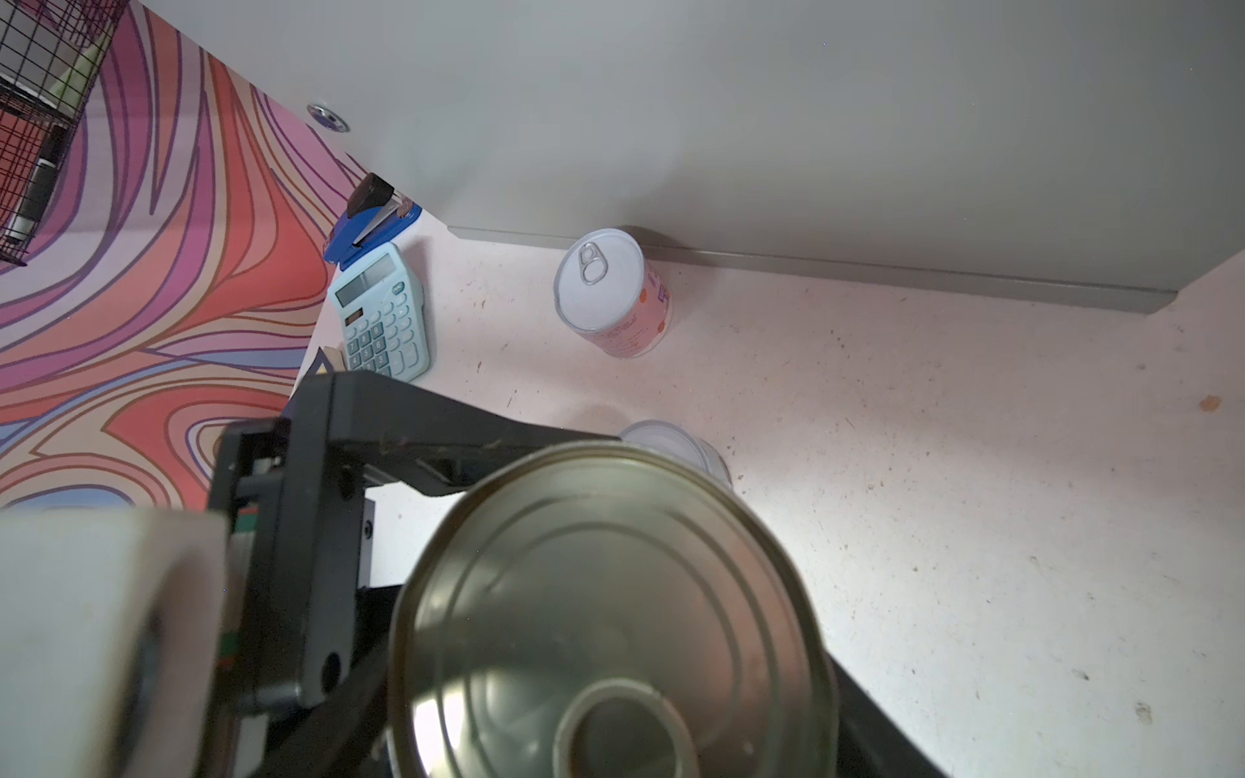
(1) will need to grip the pink can at (611, 295), how wide is it
Reply in plain English.
Solution: It's about 7.1cm across.
(2) Which one is closer to the lens, the calculator at (378, 290) or the pink can at (611, 295), in this image? Reply in plain English.
Solution: The pink can is closer.
